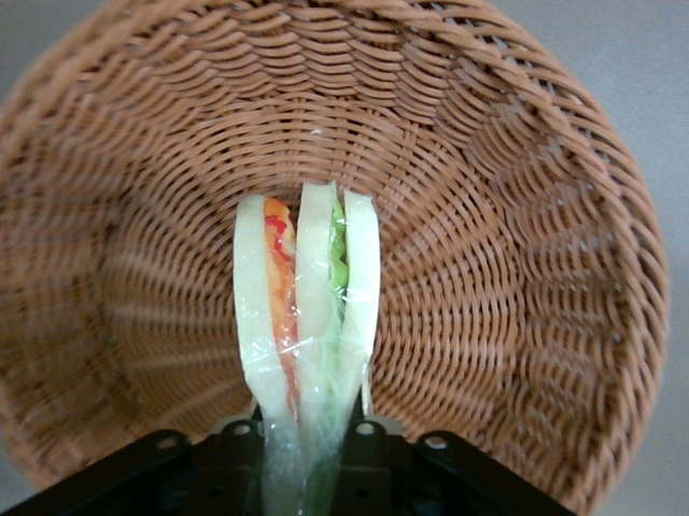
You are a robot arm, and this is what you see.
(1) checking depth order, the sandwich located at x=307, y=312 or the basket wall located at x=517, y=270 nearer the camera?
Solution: The sandwich.
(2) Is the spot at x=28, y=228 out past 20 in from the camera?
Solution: Nope.
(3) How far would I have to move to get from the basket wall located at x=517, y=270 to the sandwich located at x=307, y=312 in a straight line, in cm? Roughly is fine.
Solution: 11 cm.
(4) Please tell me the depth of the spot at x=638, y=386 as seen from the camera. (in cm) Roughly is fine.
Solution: 16 cm.
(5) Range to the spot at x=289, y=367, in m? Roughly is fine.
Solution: 0.13 m.
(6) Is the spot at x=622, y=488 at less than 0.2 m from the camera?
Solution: Nope.
